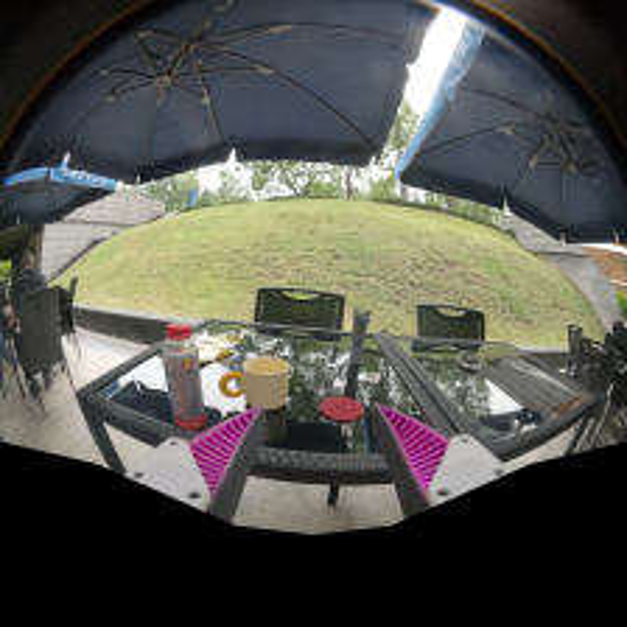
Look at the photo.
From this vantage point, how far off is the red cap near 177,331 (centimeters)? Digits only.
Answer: 31.0
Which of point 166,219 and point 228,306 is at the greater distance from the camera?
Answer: point 166,219
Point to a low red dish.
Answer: 340,412
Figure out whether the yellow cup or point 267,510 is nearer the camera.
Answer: yellow cup
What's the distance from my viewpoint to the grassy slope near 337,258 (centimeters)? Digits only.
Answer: 403.0
